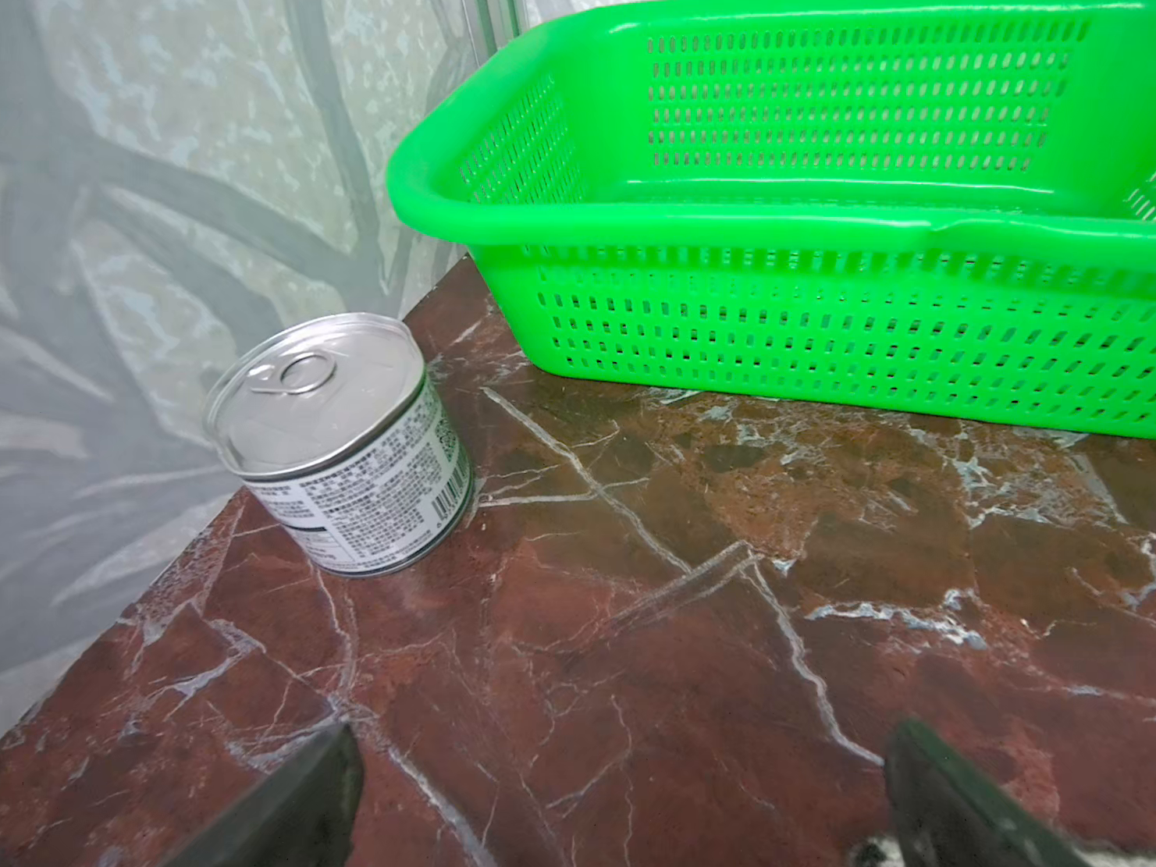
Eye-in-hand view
Along the camera's viewing axis, the tin can is 0.174 m out.
Measured end to end, the tin can is approximately 0.097 m.
